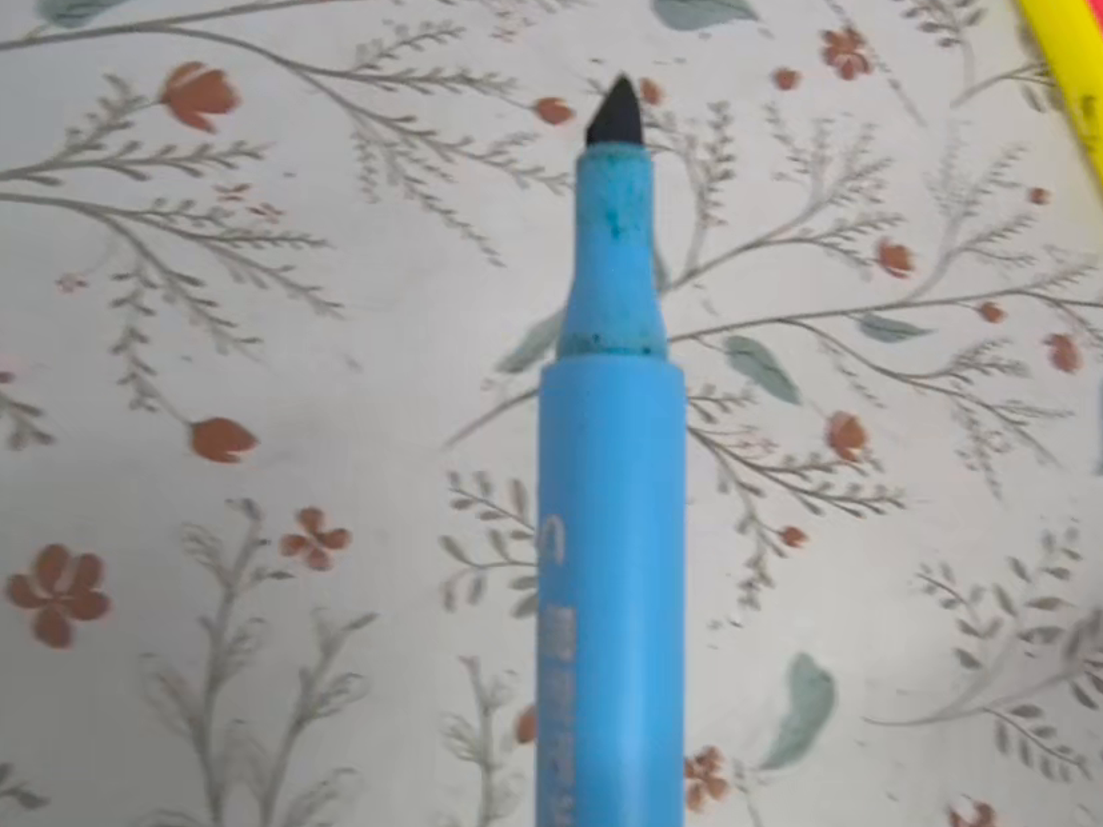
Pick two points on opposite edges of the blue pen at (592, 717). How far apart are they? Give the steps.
Physical span ≈ 1.4 cm
Edges: (538, 717), (682, 718)
Span in the image = √((682 − 538)² + (718 − 717)²) = 144 px
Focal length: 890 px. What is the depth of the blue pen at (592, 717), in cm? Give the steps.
Distance = focal length × physical span ÷ span in the image = 890 × 1.4 ÷ 144 = 8.7 cm
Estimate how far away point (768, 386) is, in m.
0.221
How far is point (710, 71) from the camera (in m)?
0.239
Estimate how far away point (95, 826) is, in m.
0.159
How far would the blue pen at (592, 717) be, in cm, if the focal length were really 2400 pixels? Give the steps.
Distance = focal length × physical span ÷ span in the image = 2400 × 1.4 ÷ 144 = 23.3 cm
